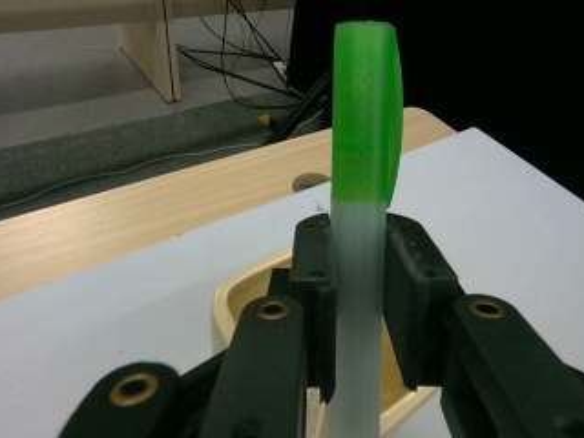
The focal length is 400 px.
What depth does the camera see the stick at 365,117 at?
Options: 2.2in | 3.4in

3.4in

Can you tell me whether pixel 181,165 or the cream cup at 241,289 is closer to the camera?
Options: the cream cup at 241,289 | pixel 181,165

the cream cup at 241,289

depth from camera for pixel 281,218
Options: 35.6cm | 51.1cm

35.6cm

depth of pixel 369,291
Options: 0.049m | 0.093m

0.093m

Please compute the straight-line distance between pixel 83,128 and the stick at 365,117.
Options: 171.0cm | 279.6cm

171.0cm

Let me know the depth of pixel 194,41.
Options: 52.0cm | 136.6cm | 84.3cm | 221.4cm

221.4cm

